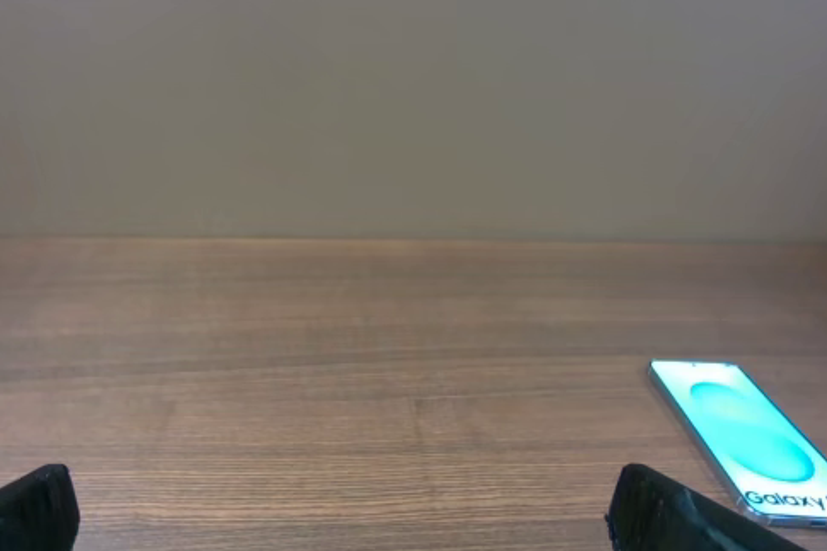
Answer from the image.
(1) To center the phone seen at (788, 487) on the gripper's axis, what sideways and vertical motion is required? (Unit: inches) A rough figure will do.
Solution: Shift 10 in right and 7 in down.
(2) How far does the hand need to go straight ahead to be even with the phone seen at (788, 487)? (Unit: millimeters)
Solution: 169 mm or so.
